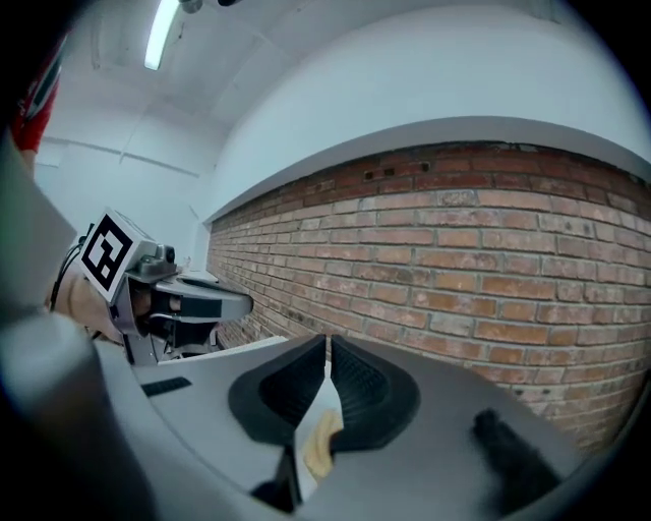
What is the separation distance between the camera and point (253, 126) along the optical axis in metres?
1.081

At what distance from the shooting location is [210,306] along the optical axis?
4.83 inches

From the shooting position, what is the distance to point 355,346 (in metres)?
0.088

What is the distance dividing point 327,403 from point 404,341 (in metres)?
0.272

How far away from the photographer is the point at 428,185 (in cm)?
39.4

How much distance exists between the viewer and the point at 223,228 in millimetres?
1513

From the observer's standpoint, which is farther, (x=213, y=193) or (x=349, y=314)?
(x=213, y=193)

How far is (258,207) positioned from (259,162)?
0.316 meters

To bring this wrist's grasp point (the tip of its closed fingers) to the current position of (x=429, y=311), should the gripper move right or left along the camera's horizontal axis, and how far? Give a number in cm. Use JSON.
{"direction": "right", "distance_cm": 28.6}

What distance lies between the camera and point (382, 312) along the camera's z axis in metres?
0.442

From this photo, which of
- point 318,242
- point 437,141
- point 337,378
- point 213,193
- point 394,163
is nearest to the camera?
point 337,378

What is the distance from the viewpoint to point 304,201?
0.714 m

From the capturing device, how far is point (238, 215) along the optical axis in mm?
1247

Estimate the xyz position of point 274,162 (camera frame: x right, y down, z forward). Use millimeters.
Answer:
(-270, -492, 675)

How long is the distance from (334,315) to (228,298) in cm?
45.6

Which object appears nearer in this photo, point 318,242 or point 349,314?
point 349,314

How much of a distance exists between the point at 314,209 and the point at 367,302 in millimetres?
453

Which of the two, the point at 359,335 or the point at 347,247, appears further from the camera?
the point at 347,247

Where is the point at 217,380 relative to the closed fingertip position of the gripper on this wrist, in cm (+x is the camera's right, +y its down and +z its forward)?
(-3.7, -0.5, -6.3)

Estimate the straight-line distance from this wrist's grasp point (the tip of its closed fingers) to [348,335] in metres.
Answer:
0.449

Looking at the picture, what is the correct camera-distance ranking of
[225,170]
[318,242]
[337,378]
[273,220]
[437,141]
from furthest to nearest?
1. [225,170]
2. [273,220]
3. [318,242]
4. [437,141]
5. [337,378]

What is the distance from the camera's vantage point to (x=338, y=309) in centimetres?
53.7

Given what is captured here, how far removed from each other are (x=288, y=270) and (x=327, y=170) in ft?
1.656

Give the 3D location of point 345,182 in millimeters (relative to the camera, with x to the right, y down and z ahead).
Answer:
(71, -314, 582)

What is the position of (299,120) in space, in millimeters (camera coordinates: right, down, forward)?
(-142, -703, 611)

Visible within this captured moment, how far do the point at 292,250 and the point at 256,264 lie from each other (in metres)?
0.352

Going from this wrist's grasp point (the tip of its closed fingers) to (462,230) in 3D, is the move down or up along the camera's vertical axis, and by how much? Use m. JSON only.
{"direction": "up", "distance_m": 0.133}
